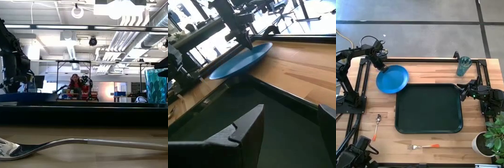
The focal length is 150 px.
Give the depth of the surface at (312,8) relative to the camera. Answer in millimetres. Roughly is fine.
Answer:
3802 millimetres
Give the depth of the plate at (241,60) relative to the camera. Answer in millimetres. Roughly is fine.
Answer:
632 millimetres
Give the depth of the surface at (305,130) relative to the camera. Answer in millimetres. Roughly is fine.
Answer:
227 millimetres
Give the depth of the surface at (208,131) relative to the camera. Answer in millimetres. Roughly is fine.
Answer:
376 millimetres
Give the depth of the surface at (292,20) relative to the camera. Answer in millimetres. Roughly is fine.
Answer:
3598 millimetres
